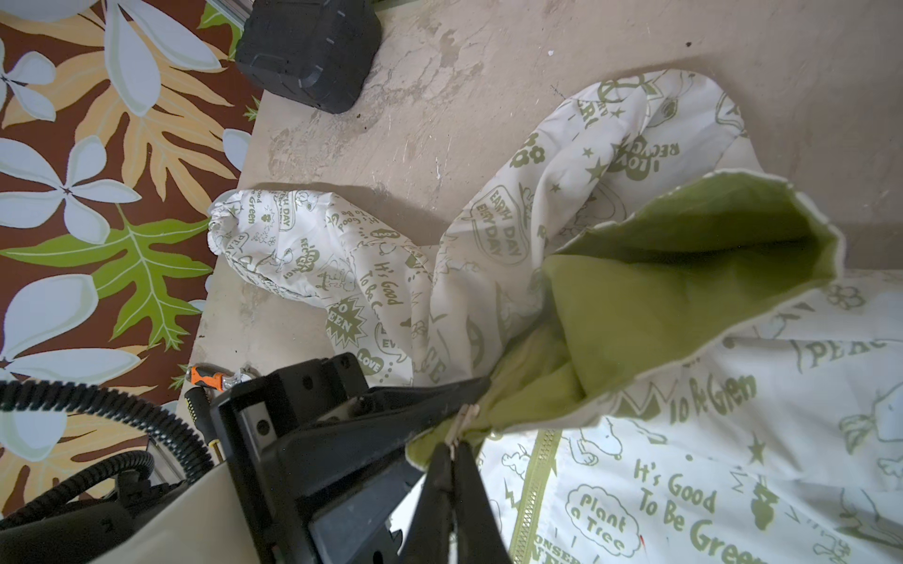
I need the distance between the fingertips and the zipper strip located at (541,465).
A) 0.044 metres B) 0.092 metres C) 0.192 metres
C
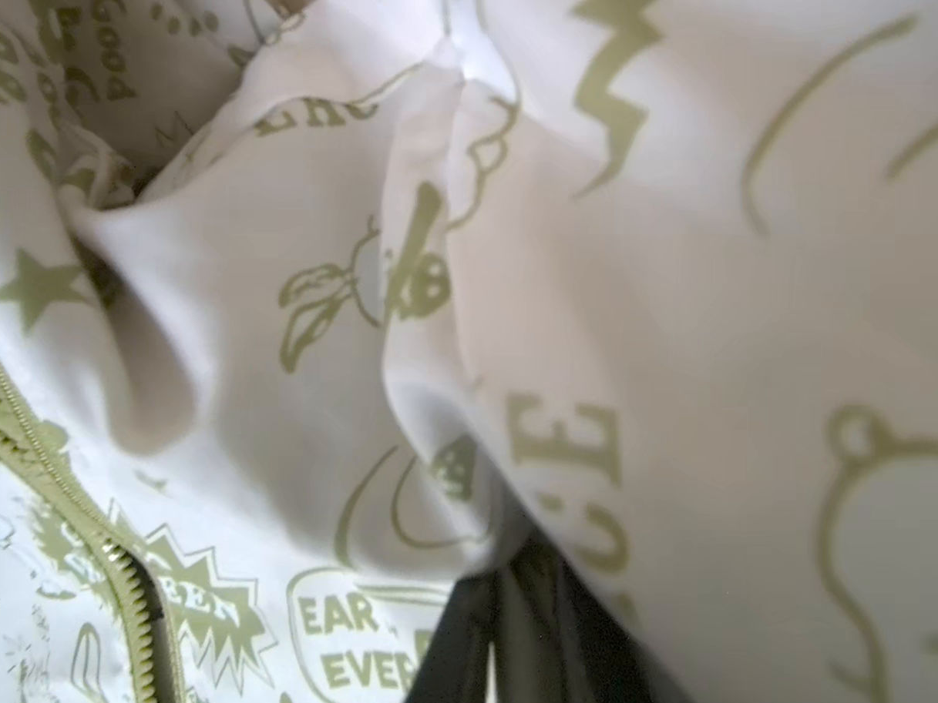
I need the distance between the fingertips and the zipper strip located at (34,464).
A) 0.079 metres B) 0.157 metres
B
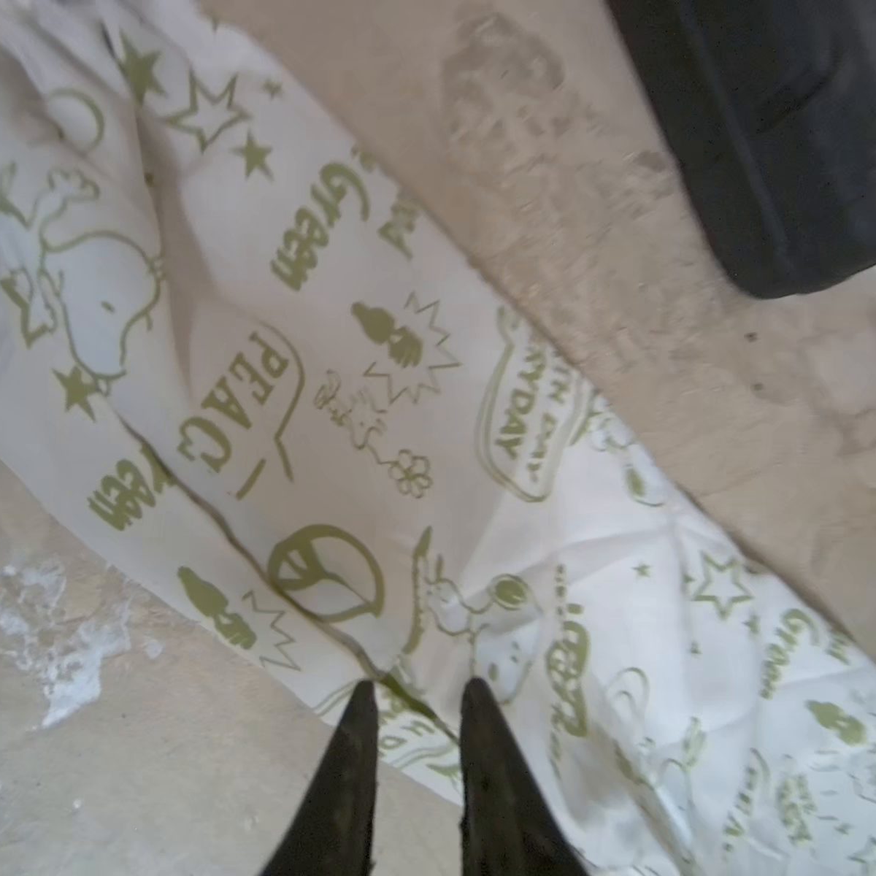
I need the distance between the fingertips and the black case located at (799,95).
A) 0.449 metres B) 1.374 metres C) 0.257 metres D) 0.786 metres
C
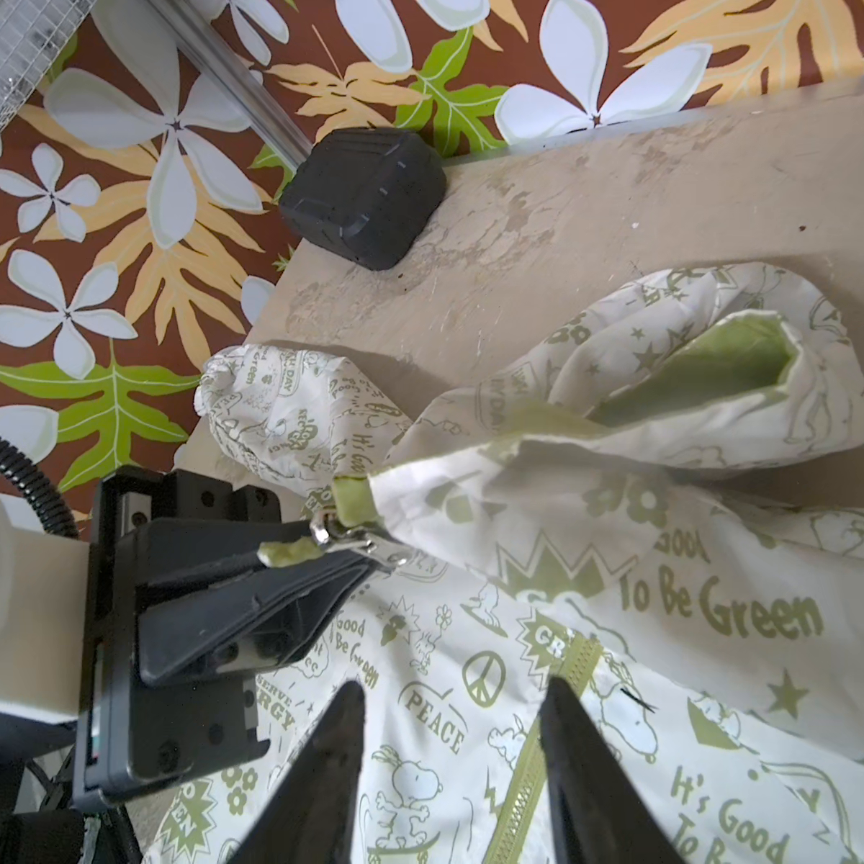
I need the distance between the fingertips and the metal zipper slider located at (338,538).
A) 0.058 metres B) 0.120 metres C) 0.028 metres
A
